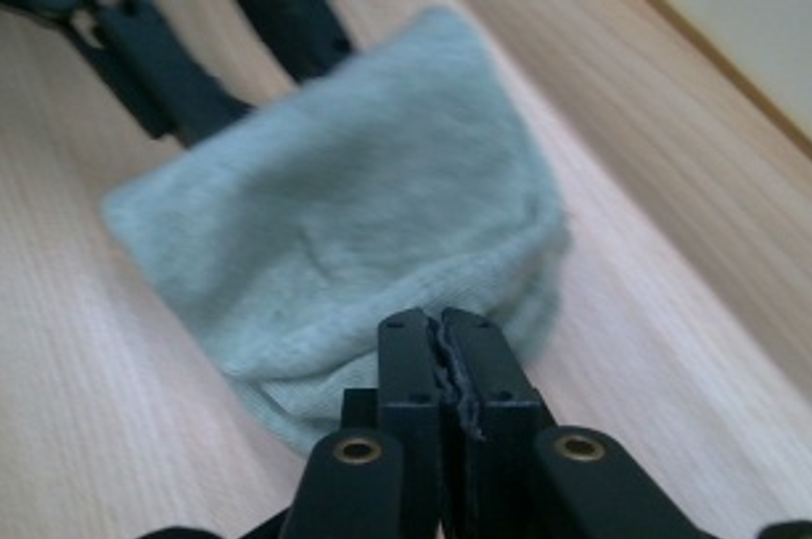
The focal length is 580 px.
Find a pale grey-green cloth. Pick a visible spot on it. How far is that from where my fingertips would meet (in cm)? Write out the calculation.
Where the fingertips would meet: at (427, 360), depth ≈ 11.2 cm
Pale grey-green cloth: at (366, 204), depth ≈ 9.4 cm
Ahead = object depth − fingertip depth = 9.4 − 11.2 = -1.8 cm
Right of the fingertips ≈ -1.1 cm
Down from the fingertips ≈ -2.7 cm
Total distance = √(ahead² + right² + down²) = √((-1.8)² + (-1.1)² + (-2.7)²) = 3.4 cm
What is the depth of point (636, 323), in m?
0.128
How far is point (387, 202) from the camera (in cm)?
9.4
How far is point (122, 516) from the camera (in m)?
0.120
